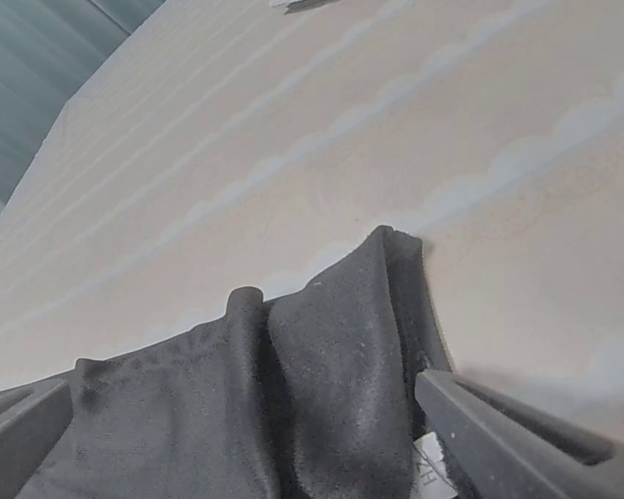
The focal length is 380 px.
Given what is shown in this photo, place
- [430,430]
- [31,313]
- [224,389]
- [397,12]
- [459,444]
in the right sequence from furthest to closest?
1. [31,313]
2. [397,12]
3. [224,389]
4. [430,430]
5. [459,444]

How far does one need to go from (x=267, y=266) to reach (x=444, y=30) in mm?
158

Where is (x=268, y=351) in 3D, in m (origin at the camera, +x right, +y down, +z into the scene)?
(-0.015, 0.038, 0.141)

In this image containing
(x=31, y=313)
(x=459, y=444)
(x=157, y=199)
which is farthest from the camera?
(x=31, y=313)

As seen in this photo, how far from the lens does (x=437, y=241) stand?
14.0cm

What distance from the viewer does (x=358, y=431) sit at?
4.40 inches

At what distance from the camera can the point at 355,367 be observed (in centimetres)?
11.8

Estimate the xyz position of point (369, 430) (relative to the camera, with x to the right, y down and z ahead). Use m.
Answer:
(0.018, 0.054, 0.111)

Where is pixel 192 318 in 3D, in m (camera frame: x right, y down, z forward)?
(-0.061, 0.037, 0.193)

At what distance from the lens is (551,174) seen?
0.407ft

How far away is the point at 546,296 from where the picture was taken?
11.0 cm

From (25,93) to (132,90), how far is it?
5.005 ft

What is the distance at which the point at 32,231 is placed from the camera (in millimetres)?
516

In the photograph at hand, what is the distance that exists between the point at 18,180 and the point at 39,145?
15.04 inches

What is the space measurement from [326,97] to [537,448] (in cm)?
20.4

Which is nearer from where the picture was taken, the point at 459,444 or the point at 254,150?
the point at 459,444

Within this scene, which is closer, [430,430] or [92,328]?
[430,430]

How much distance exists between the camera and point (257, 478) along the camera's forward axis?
0.115 meters

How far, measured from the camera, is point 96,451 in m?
0.164

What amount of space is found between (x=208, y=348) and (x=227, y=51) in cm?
32.4

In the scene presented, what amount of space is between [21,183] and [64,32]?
2.784 ft

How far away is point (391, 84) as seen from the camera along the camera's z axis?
191 millimetres
